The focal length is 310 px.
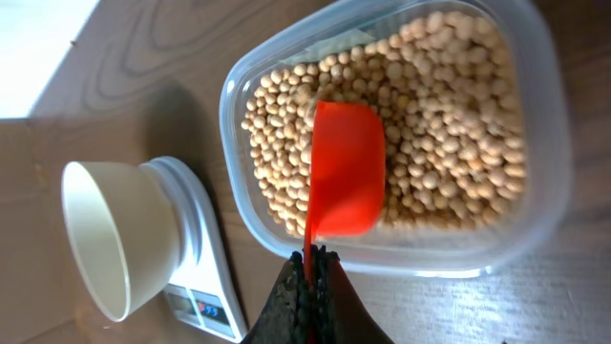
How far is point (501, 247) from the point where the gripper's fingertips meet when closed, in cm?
7.6

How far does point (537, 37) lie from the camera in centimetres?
9.4

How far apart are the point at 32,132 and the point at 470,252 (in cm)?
110.4

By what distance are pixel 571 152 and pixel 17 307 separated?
1.195m

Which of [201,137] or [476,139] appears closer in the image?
[476,139]

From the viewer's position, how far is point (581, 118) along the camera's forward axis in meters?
0.141

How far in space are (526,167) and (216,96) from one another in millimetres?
266

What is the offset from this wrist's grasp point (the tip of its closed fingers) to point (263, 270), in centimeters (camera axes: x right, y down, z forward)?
(-3.8, 6.6, 21.6)

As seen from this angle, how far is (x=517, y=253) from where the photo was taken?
10.8 centimetres

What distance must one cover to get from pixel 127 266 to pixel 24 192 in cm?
87.4

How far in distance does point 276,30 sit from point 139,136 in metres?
0.286

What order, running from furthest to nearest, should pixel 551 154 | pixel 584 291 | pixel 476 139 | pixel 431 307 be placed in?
pixel 431 307 → pixel 584 291 → pixel 476 139 → pixel 551 154

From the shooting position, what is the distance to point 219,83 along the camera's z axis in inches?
11.78

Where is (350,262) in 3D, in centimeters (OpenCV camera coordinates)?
(2.4, 4.5, 15.3)

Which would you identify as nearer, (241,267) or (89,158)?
(241,267)

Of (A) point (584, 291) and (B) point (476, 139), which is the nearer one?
(B) point (476, 139)

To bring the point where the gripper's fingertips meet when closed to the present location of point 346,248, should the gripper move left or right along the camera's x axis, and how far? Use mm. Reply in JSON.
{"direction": "right", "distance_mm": 22}

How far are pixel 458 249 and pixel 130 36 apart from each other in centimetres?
44.0

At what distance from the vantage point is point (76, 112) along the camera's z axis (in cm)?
58.6

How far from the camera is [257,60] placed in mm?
163

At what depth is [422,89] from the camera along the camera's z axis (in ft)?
0.431

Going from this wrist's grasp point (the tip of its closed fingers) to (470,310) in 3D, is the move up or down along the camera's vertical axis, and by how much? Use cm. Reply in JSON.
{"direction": "down", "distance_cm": 5.1}

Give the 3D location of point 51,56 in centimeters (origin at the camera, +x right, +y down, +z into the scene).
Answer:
(-46.1, -20.8, 56.3)

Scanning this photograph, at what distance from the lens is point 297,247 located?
0.176 metres

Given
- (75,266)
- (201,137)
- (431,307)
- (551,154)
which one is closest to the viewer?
(551,154)

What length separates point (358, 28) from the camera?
0.134 m

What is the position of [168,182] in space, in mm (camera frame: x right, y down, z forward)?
(-140, 13, 324)
